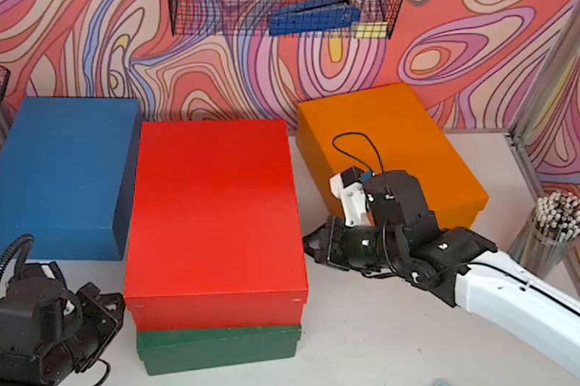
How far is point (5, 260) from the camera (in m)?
0.534
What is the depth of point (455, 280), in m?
0.574
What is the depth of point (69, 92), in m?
1.181
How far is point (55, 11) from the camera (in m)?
1.031
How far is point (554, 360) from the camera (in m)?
0.503
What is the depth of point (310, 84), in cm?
117.4
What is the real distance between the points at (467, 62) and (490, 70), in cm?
6.1
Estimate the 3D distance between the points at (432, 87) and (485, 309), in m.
0.727
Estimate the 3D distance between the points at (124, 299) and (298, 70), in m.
0.653
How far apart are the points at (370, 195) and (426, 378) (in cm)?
41.5
